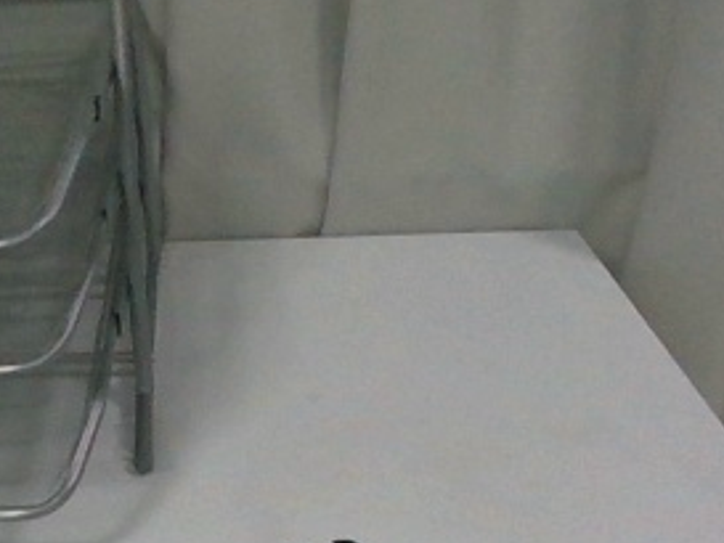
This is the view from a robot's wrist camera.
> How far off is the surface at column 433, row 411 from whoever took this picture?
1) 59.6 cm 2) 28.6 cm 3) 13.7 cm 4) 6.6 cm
1
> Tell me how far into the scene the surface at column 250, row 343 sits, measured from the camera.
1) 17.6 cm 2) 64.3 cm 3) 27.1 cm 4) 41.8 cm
2
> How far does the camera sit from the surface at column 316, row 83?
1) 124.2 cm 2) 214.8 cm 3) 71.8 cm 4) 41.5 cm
3
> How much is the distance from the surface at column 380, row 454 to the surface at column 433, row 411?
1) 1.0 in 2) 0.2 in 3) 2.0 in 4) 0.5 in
3
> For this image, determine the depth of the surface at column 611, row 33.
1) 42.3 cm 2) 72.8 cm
2
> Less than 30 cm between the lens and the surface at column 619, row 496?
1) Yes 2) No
2
